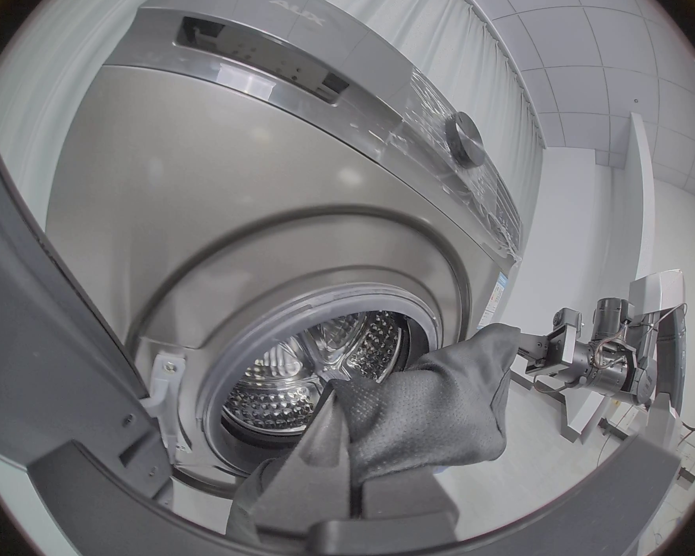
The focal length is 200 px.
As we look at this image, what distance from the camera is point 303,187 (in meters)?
0.122

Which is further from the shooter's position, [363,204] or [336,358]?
[336,358]

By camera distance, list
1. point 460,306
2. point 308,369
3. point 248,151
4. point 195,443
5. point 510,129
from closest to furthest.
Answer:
point 248,151, point 195,443, point 460,306, point 308,369, point 510,129

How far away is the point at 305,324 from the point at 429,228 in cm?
14.4

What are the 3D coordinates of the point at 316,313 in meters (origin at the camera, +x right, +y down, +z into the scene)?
(-0.024, 0.027, 0.157)

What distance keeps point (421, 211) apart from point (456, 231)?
6.4 cm

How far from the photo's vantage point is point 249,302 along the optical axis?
13.7cm

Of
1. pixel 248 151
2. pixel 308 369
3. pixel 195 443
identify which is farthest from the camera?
pixel 308 369

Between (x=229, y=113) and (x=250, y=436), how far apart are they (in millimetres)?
371

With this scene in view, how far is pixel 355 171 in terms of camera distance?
134mm

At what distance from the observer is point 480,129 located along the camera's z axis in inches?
37.38

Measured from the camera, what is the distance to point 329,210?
13.9 cm

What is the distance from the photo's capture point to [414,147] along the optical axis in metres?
0.145

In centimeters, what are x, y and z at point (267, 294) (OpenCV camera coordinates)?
(-5.8, 1.2, 14.2)

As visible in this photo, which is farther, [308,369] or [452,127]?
[308,369]

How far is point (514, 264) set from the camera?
337 mm

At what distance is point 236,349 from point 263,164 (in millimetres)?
128

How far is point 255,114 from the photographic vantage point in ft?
0.305

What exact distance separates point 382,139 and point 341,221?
0.069m

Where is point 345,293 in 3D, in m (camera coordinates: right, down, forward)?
(-0.001, 0.013, 0.167)

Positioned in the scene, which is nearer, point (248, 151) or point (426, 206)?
point (248, 151)

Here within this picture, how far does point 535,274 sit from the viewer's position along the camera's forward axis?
5.734 feet

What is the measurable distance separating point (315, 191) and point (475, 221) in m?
0.198
